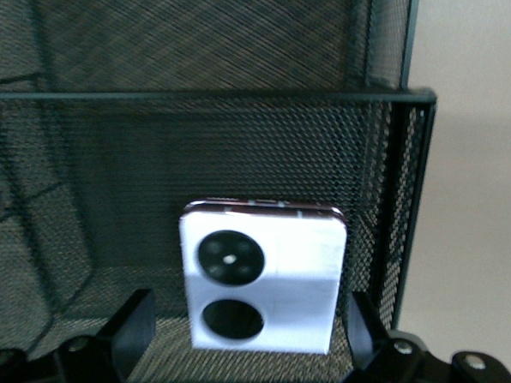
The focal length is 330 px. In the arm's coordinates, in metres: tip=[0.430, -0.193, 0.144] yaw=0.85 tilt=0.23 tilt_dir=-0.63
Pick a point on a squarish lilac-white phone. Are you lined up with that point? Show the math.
Squarish lilac-white phone: pixel (264, 280)
Spot straight below the gripper: (255, 285)
Gap right in the image ≈ 0.005 m
Gap up in the image ≈ 0.003 m
Image right, in the arm's axes = (cos(yaw), sin(yaw)) = (cos(0.85), sin(0.85)) = (0.660, 0.751)
Image up, in the arm's axes = (-sin(yaw), cos(yaw)) = (-0.751, 0.660)
Move = gap right × image right + gap up × image up = 0.005 × (0.660, 0.751) + 0.003 × (-0.751, 0.660) = (0.001, 0.006) m
Goal = tip + move = (0.430, -0.193) + (0.001, 0.006) = (0.431, -0.187) m
Length of the move = √(0.001² + 0.006²) = 0.006 m
Lined up (within 0.02 m)? 0.006 < 0.02, so yes
